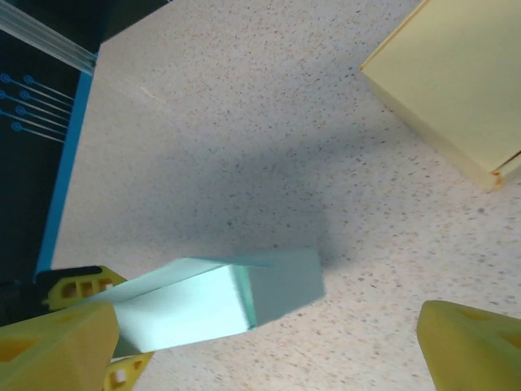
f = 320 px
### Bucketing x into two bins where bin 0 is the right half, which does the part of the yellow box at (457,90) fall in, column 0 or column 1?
column 0

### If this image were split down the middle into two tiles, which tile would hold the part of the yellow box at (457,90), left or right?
right

